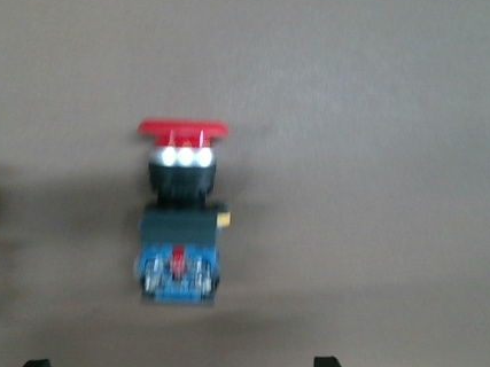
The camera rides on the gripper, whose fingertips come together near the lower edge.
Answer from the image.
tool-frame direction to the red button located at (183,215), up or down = up
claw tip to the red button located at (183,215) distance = 6.4 centimetres
